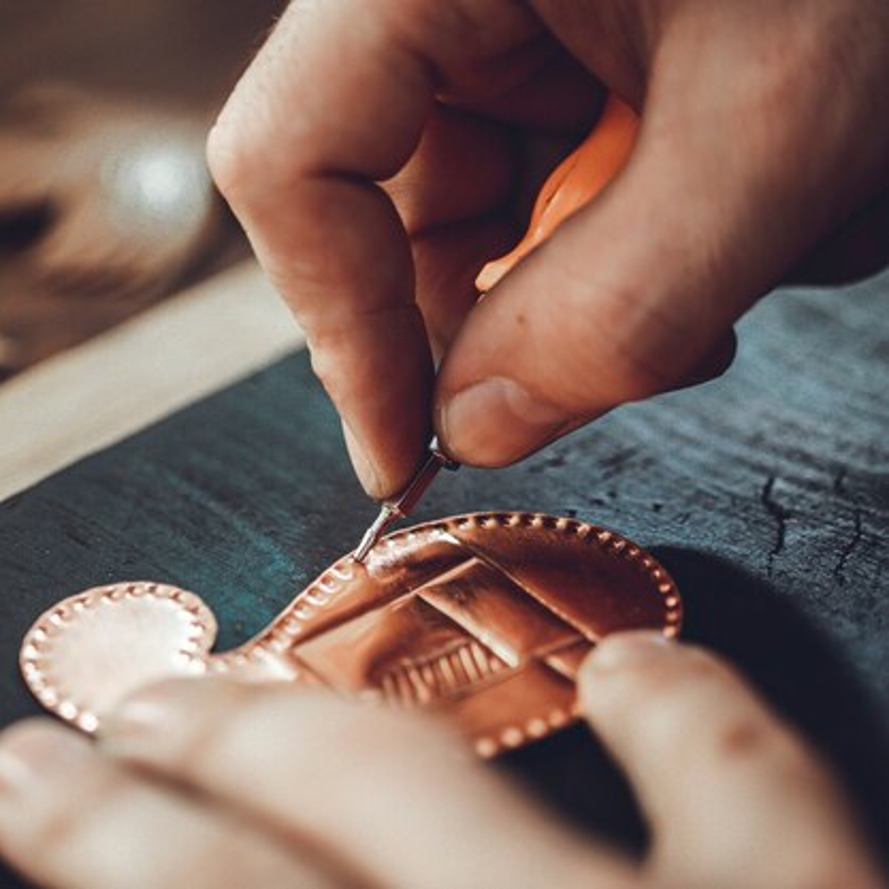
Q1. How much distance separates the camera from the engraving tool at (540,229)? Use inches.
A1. 10.9

